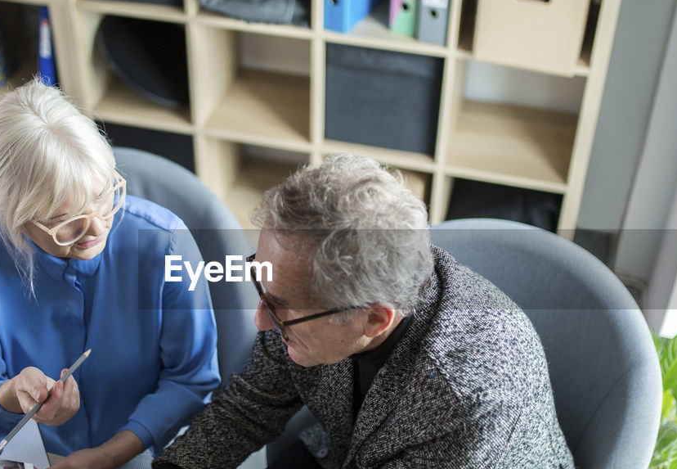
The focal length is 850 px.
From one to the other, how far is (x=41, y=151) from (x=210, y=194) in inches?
17.9

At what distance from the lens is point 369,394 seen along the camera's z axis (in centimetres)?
124

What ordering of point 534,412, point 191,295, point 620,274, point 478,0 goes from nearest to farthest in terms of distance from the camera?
1. point 534,412
2. point 191,295
3. point 478,0
4. point 620,274

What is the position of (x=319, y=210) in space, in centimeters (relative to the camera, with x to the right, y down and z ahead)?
(-2, -3, 109)

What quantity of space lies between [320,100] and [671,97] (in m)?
1.05

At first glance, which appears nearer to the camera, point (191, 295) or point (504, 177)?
point (191, 295)

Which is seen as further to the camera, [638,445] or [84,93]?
[84,93]

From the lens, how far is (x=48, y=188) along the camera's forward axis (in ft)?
4.29

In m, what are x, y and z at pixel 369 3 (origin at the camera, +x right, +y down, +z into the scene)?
(0.10, -0.71, 2.68)

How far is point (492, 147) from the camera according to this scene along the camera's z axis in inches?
109

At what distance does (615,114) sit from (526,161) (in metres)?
0.32

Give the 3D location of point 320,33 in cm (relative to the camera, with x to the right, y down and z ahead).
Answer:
(-6, -60, 258)

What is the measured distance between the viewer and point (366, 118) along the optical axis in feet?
8.94

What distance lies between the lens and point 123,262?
1.49 m

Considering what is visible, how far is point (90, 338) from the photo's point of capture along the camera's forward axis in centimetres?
151

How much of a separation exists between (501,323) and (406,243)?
0.73ft

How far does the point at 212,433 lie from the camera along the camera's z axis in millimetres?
1374

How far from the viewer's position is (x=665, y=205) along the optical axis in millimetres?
2751

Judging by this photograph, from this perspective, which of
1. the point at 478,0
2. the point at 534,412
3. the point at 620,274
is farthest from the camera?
the point at 620,274

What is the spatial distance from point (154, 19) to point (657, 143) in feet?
5.52

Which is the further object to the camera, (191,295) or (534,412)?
(191,295)

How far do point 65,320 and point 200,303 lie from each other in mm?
242

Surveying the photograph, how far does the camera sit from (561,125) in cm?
288
